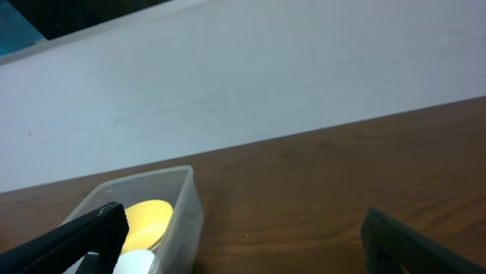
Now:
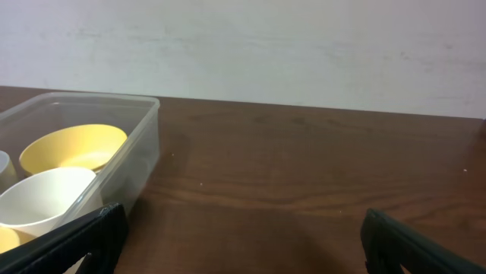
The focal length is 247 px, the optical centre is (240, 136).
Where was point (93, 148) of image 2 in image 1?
[146, 224]
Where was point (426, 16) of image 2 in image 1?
[419, 14]
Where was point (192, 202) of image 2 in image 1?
[243, 255]
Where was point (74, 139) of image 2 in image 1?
[131, 219]
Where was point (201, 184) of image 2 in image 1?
[247, 234]
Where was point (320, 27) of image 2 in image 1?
[319, 55]
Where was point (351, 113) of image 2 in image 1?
[376, 122]
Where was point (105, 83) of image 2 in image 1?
[143, 156]
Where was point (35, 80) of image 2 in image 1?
[87, 168]
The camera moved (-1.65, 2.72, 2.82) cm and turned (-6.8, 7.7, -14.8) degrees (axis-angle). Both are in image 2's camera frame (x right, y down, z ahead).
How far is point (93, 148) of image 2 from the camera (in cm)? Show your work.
Match in image 1: (146, 224)
Lens distortion: small
Corrected for the turn = (146, 224) rotated by (6.8, -7.7, 14.8) degrees = (93, 165)
Parallax in y = 165 - 148 = 17 px
Pixels from centre = 165 - 136 = 29 px
Depth = (focal length * move down - pixels from centre * move ahead) / parallax = (247 * 2.72 - 29 * 2.82) / 17 = (671.84 - 81.78) / 17 = 590.06 / 17 = 34.7 cm
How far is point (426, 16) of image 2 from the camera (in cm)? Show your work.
Match in image 1: (419, 14)
Lens distortion: small
Corrected for the turn = (419, 14) rotated by (6.8, -7.7, 14.8) degrees = (408, 34)
Parallax in x = 408 - 426 = -18 px
Pixels from centre = 408 - 240 = 168 px
Depth = (focal length * move right - pixels from centre * move ahead) / parallax = (247 * (-1.65) - 168 * 2.82) / (-18) = (-407.55 - 473.76) / (-18) = -881.31 / (-18) = 49.0 cm
